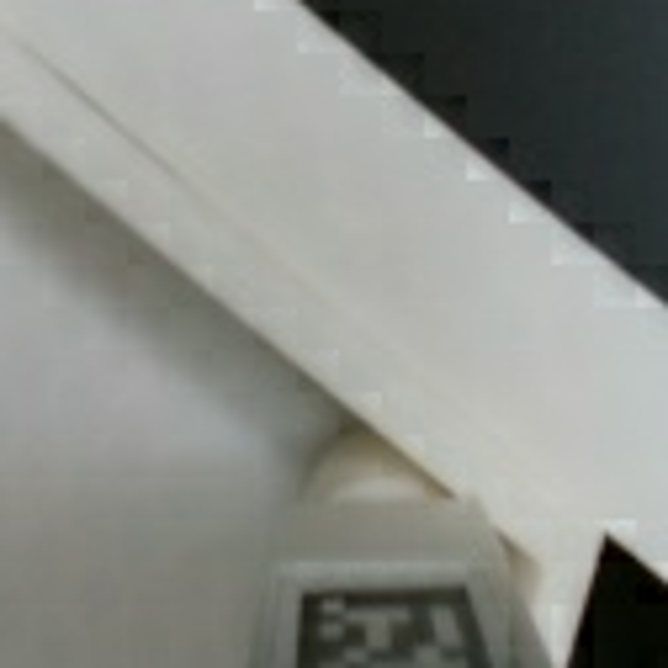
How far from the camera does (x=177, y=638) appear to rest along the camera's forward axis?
15.2 centimetres

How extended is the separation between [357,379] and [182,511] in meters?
0.044

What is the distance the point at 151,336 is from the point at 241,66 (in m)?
0.041

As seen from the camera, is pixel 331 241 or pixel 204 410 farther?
pixel 204 410

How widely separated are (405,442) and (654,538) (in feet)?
0.118

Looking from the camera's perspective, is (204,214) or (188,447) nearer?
(204,214)

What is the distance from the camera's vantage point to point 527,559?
0.399 ft

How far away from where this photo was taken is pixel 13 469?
15.2cm

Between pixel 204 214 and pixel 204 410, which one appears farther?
pixel 204 410

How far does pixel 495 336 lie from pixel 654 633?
50mm

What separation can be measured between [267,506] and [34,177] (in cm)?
5.2

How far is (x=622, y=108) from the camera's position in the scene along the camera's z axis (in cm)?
14.2

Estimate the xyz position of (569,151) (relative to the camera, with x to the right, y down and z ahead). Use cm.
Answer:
(4.0, -1.8, 14.3)

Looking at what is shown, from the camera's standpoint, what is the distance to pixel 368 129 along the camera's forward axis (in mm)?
118

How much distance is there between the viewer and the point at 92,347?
14.9 cm

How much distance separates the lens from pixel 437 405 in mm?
121

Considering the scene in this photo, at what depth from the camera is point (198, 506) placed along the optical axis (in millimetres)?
150

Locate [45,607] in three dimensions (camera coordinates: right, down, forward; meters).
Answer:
(-0.052, 0.028, 0.153)

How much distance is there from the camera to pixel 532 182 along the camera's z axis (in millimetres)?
144

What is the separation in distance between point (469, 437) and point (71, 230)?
0.073 meters

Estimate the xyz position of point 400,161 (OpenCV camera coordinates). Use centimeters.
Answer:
(0.9, -1.4, 11.8)
